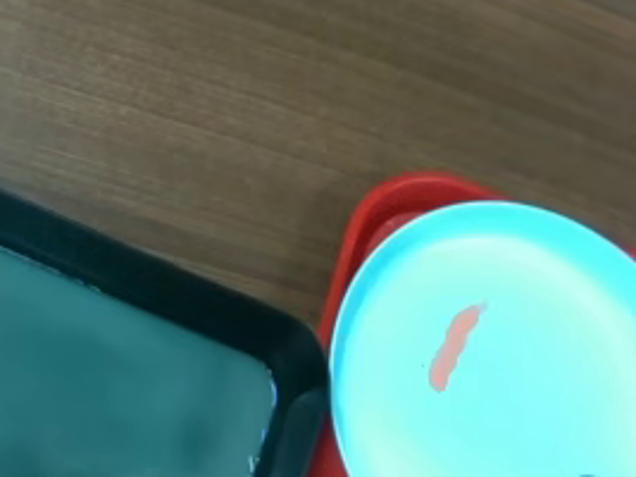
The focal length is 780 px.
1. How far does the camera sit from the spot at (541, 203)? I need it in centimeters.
Approx. 41.9 cm.
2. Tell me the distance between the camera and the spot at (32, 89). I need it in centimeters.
Approx. 34.3 cm.
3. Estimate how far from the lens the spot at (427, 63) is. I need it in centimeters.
Approx. 42.9 cm.
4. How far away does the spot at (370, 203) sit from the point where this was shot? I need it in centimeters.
Approx. 36.7 cm.
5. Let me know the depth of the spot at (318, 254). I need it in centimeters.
Approx. 36.2 cm.
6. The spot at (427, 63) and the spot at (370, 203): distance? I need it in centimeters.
Approx. 10.5 cm.
